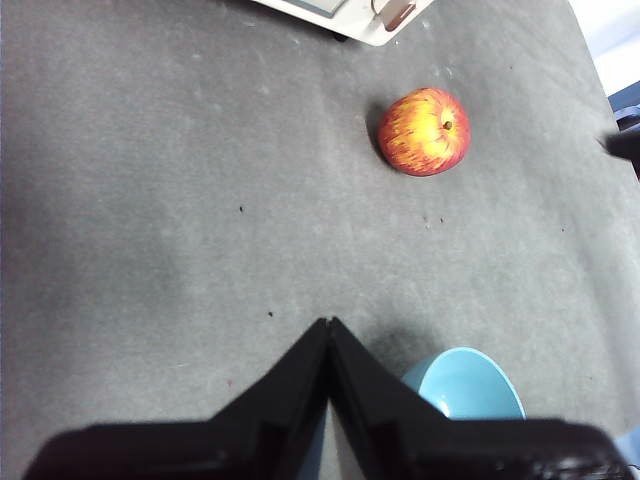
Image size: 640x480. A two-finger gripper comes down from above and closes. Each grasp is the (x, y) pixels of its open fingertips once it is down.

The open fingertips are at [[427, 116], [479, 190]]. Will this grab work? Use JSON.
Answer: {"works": false, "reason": "finger_hits_object"}

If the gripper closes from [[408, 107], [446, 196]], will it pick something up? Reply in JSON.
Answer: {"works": false, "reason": "finger_hits_object"}

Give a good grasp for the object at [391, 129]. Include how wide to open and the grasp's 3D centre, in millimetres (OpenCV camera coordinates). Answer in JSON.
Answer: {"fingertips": [[396, 92], [448, 178]], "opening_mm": 90, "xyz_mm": [86, -95, 411]}

